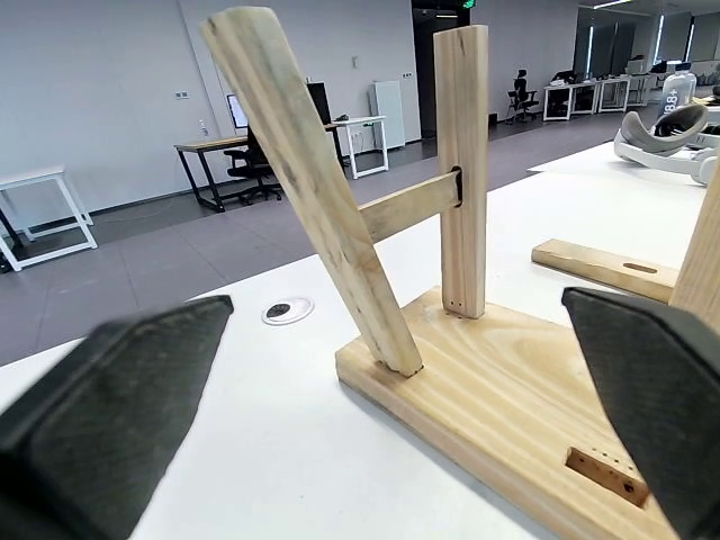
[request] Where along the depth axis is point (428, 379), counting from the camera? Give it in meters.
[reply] roughly 0.243 meters
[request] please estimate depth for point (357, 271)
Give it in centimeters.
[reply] roughly 20.1 centimeters
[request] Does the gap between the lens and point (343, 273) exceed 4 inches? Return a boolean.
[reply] true
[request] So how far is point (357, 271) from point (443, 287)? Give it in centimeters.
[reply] roughly 13.0 centimeters
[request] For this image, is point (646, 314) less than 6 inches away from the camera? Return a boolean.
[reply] true
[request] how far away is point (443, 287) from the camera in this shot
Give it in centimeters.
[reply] roughly 30.8 centimeters
